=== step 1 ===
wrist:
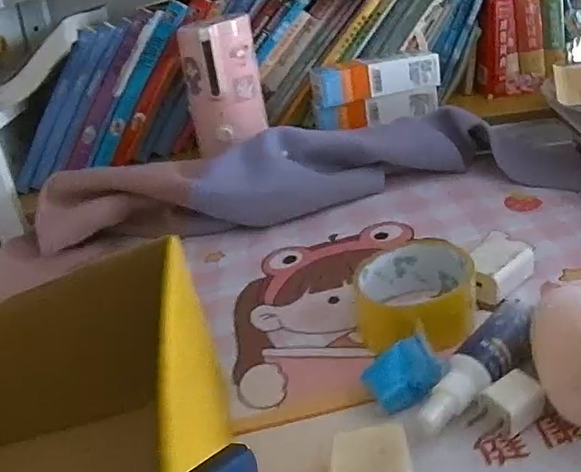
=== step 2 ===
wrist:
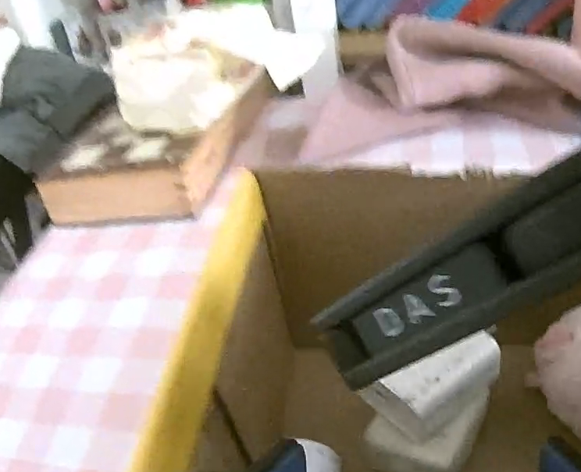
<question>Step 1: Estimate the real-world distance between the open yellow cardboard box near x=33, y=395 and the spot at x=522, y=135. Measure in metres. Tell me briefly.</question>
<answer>roughly 0.571 m</answer>
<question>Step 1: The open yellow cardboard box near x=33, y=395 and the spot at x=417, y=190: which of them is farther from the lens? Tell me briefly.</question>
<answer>Probably the spot at x=417, y=190.</answer>
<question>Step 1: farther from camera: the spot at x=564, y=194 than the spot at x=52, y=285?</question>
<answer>yes</answer>
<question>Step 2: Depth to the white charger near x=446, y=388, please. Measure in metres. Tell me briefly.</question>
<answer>Roughly 0.220 m from the viewpoint.</answer>
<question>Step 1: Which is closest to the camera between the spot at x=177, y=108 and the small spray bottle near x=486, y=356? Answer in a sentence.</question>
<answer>The small spray bottle near x=486, y=356 is nearer.</answer>
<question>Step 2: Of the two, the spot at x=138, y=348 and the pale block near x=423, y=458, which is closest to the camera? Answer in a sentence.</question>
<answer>The pale block near x=423, y=458 is nearer.</answer>
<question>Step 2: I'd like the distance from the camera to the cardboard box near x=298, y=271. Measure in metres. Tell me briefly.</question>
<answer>Roughly 0.280 m from the viewpoint.</answer>
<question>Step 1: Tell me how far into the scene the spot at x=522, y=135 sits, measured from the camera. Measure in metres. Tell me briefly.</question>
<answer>Roughly 0.637 m from the viewpoint.</answer>
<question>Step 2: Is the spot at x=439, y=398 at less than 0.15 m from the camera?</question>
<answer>no</answer>
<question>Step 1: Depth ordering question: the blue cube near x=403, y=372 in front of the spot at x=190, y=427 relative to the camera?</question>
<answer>no</answer>
